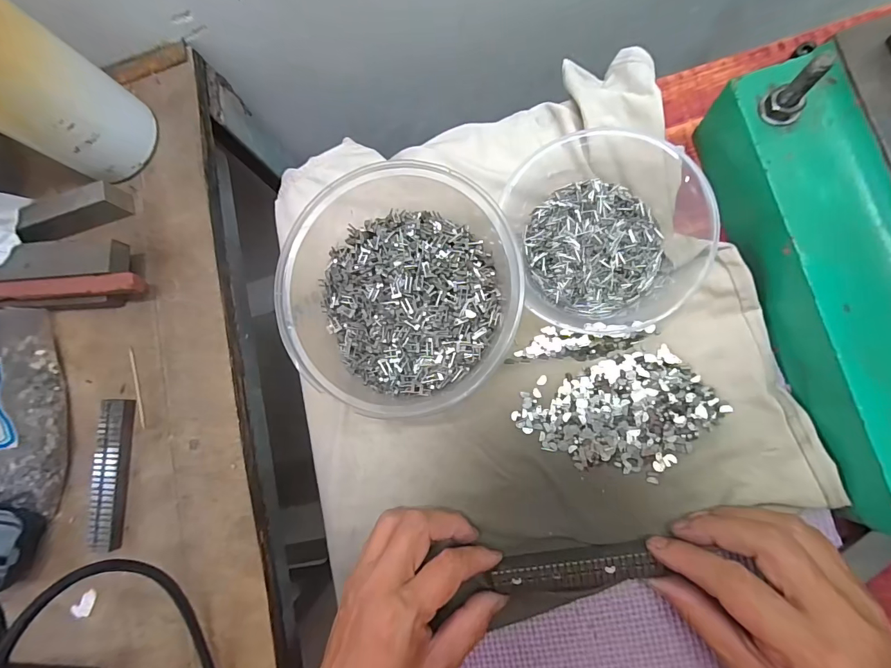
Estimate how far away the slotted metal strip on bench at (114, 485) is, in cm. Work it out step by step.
Edges: (117, 399), (101, 553)
Physical size: about 10.5 cm
Size in the image = sqrt((117 - 101)^2 + (553 - 399)^2) = 155 px
Focal length: about 410 px
Distance from the camera = focal length * physical size / size in the image = 410 * 10.5 / 155 = 27.8 cm
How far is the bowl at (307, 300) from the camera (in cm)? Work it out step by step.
Edges: (398, 159), (398, 417)
Physical size: about 15.8 cm
Size in the image = 417 - 159 = 258 px
Distance from the camera = focal length * physical size / size in the image = 410 * 15.8 / 258 = 25.1 cm
